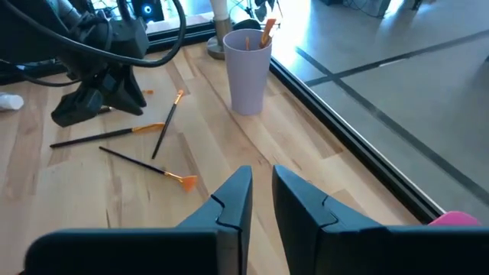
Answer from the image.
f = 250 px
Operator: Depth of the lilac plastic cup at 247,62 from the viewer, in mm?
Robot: About 369 millimetres
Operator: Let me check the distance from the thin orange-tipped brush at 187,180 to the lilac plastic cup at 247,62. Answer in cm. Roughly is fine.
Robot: About 19 centimetres
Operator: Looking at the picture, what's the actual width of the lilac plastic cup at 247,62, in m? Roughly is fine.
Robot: About 0.06 metres
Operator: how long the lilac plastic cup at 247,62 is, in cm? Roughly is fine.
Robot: About 14 centimetres
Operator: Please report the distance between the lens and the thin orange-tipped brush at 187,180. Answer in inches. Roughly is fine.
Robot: About 14 inches
